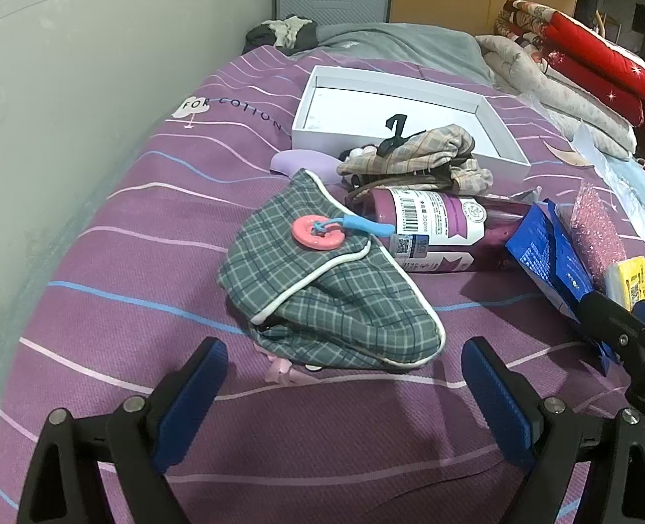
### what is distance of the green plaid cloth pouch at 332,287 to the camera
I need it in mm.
roughly 125 mm

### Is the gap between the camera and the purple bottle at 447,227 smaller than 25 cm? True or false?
true

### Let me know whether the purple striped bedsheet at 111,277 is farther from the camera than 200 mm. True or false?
false

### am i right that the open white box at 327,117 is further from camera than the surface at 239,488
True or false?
true

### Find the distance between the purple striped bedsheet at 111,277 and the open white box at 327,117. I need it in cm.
roughly 31.4 cm

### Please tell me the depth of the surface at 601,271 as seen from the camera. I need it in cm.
roughly 15.0 cm

